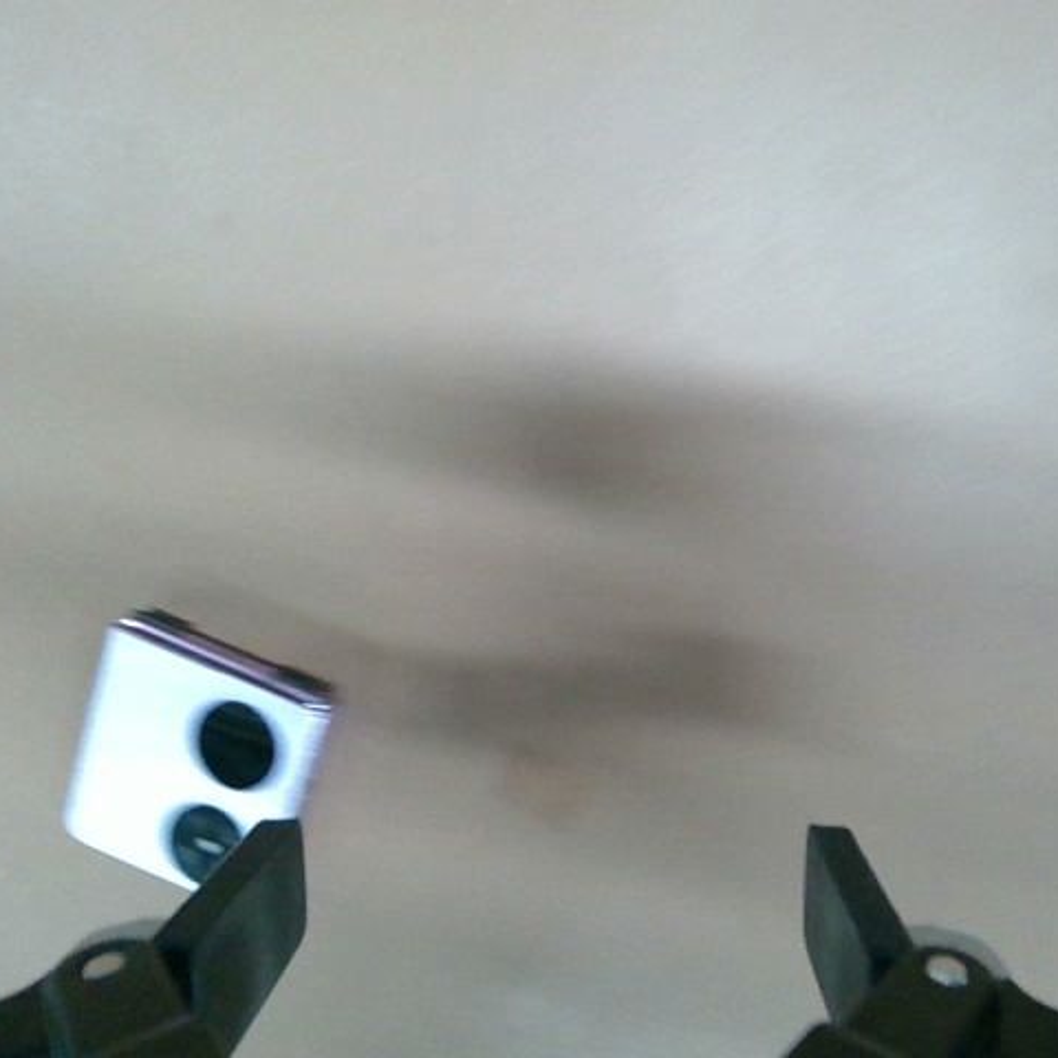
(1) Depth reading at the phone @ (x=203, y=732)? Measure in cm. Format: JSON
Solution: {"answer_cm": 27.6}
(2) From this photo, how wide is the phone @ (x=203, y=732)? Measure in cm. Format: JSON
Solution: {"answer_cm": 7.6}
